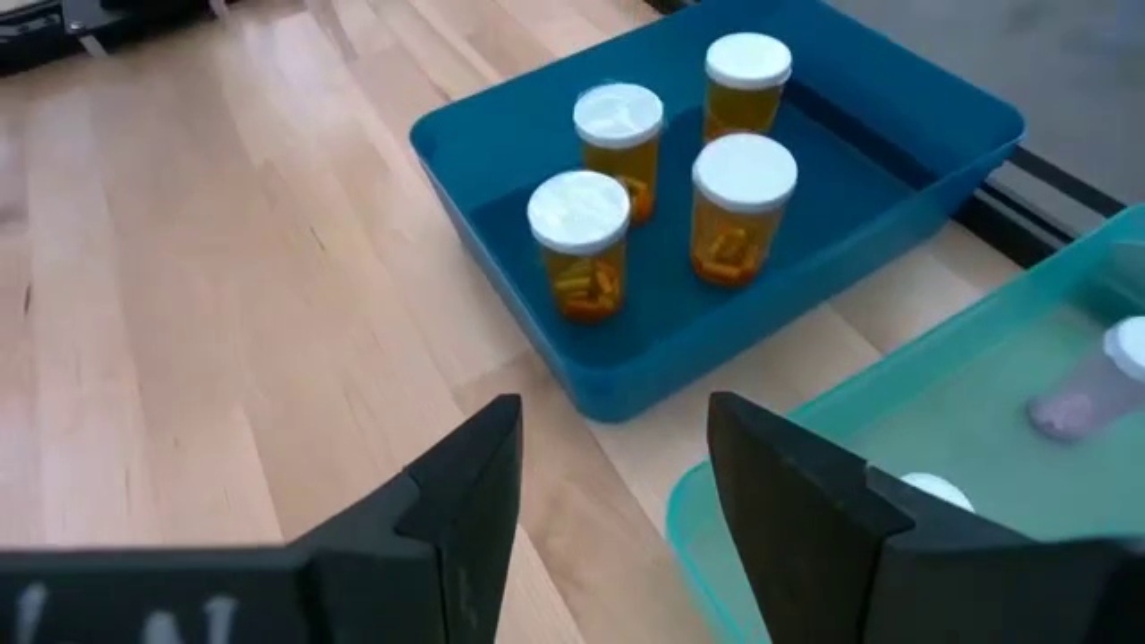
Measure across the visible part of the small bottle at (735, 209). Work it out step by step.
Real span ≈ 3.9 cm
Endpoints: (695, 209), (783, 211)
Span in pixels = sqrt((783 - 695)^2 + (211 - 209)^2) = 88 px
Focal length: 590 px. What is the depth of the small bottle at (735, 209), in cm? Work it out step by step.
Depth = focal length * real span / span in pixels = 590 * 3.9 / 88 = 26.1 cm
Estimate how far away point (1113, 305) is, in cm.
27.2
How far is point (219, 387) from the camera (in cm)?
30.1
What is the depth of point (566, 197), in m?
0.26
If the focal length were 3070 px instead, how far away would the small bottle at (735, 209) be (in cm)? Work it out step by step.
Depth = focal length * real span / span in pixels = 3070 * 3.9 / 88 = 136.1 cm
